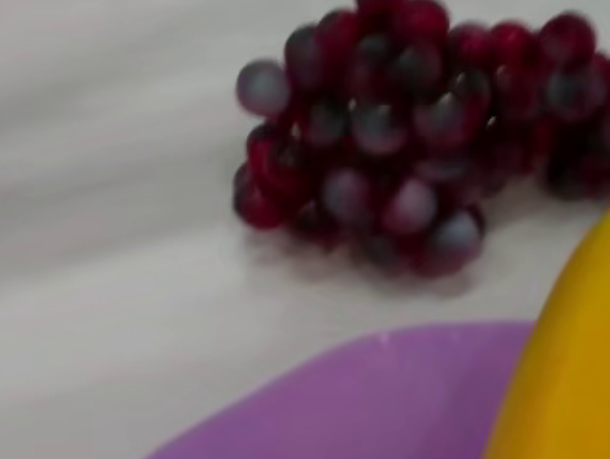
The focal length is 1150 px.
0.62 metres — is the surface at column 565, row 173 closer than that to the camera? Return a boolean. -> True
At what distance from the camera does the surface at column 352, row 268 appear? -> It's 0.388 metres away.
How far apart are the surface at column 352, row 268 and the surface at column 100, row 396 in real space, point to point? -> Around 0.093 metres, point to point.
